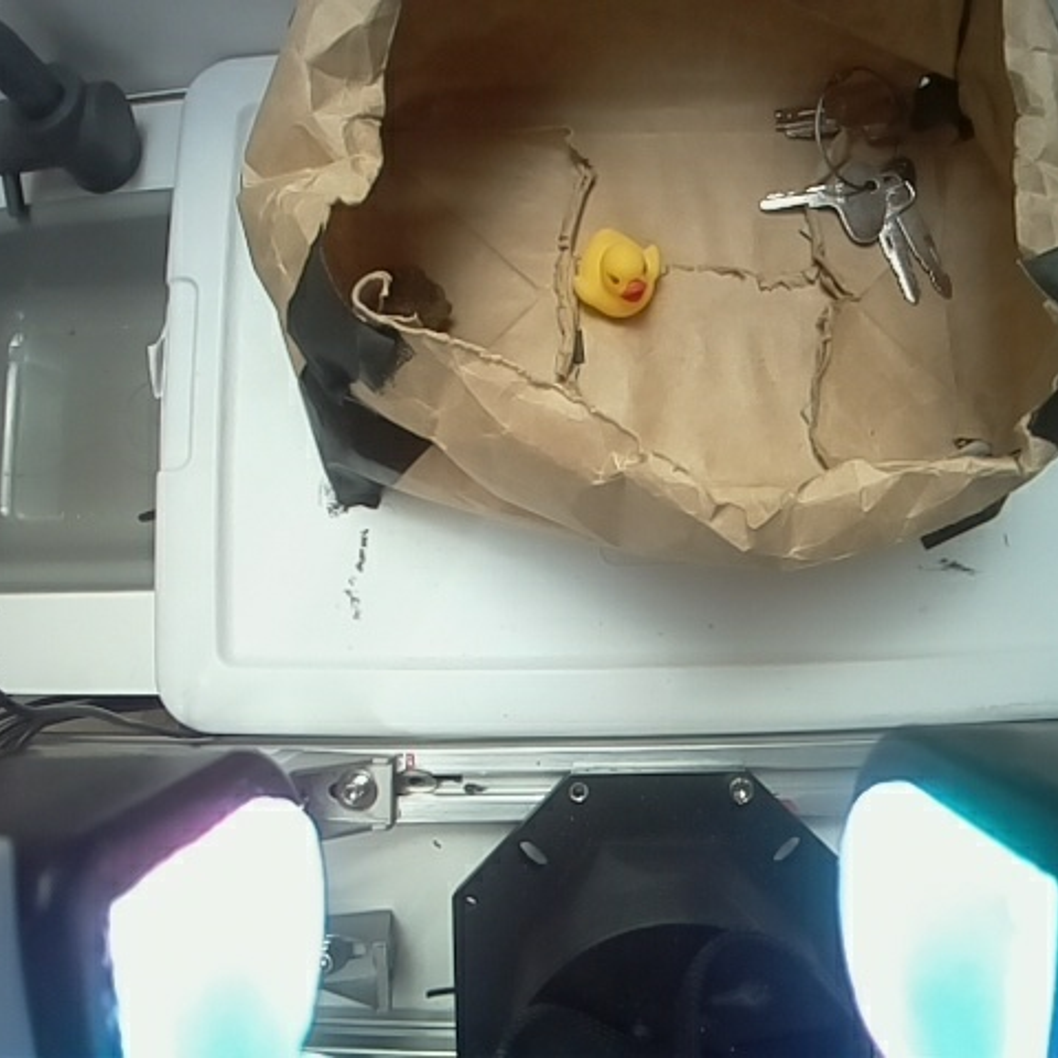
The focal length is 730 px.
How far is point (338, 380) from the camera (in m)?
0.189
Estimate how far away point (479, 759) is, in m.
0.288
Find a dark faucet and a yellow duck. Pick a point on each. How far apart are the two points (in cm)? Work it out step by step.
Dark faucet: at (67, 122), depth: about 29.9 cm
Yellow duck: at (616, 281), depth: about 27.5 cm
Offset in the image plane: about 25.4 cm
Depth offset = 29.9 - 27.5 = 2.4 cm
Distance = sqrt(offset in the image plane^2 + depth offset^2) = sqrt(25.4^2 + 2.4^2) = 25.5 cm
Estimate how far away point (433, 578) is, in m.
0.296
